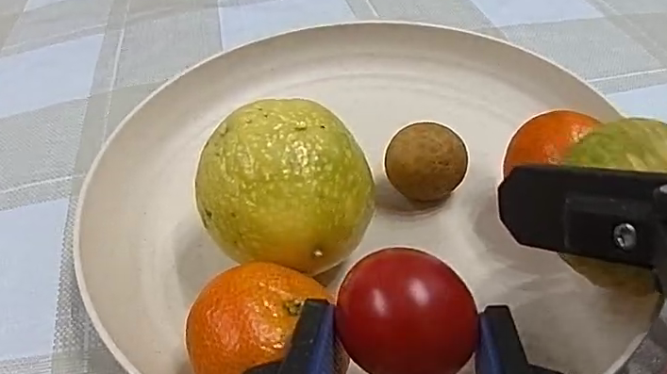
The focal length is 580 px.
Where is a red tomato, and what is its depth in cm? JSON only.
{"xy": [408, 327], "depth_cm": 11.2}
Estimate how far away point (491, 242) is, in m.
0.225
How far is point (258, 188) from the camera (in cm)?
16.7
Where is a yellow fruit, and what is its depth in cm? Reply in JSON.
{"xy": [285, 182], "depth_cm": 16.8}
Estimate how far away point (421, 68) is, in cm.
29.5
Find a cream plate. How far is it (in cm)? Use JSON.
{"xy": [346, 59], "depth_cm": 29.6}
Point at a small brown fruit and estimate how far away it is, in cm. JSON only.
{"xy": [425, 164], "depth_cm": 22.6}
